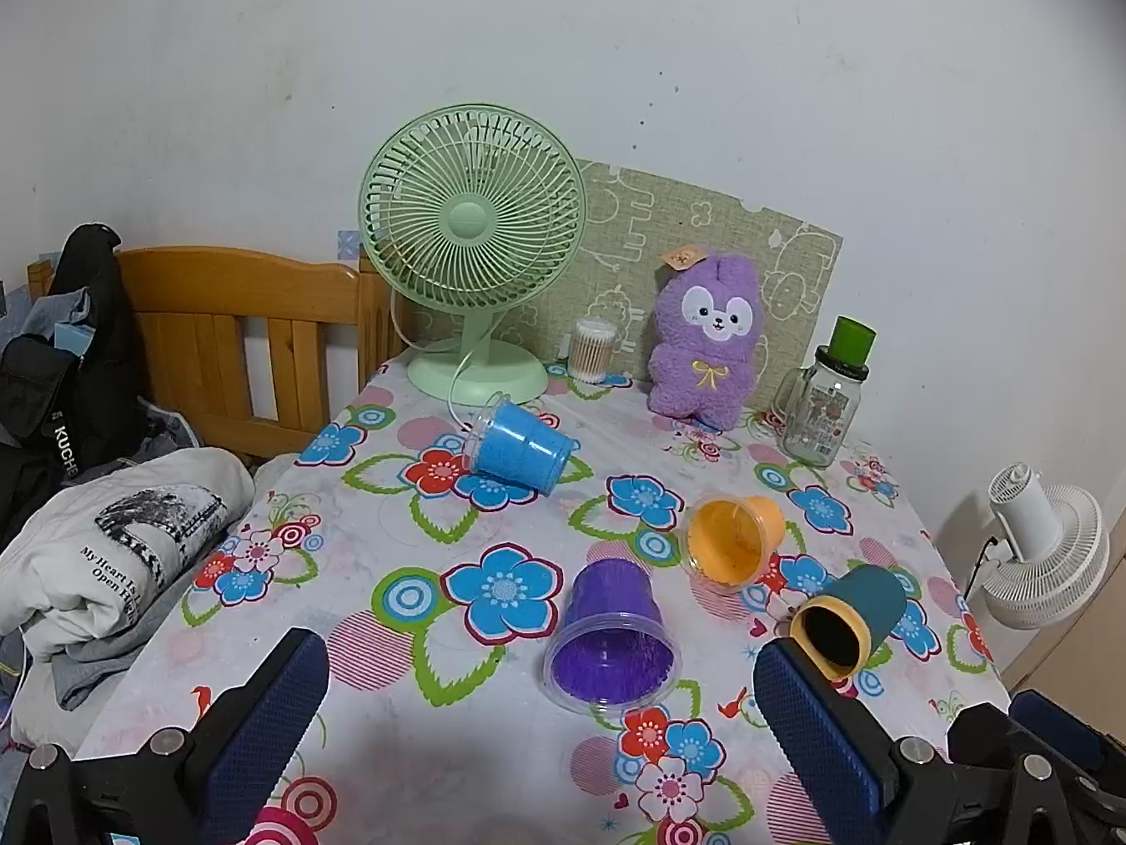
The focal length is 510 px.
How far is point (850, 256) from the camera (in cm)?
56.0
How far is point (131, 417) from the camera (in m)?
0.699
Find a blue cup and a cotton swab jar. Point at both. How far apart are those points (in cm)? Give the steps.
Blue cup: at (520, 446), depth ~ 42.9 cm
Cotton swab jar: at (594, 351), depth ~ 65.0 cm
Gap across the image ~ 16.7 cm
Depth gap = 65.0 - 42.9 = 22.1 cm
Distance = sqrt(gap across the image**2 + depth gap**2) = sqrt(16.7**2 + 22.1**2) = 27.7 cm
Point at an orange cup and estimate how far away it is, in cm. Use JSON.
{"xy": [734, 541], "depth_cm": 40.7}
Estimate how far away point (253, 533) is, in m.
0.359
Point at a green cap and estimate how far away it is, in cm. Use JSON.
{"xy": [852, 342], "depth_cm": 50.1}
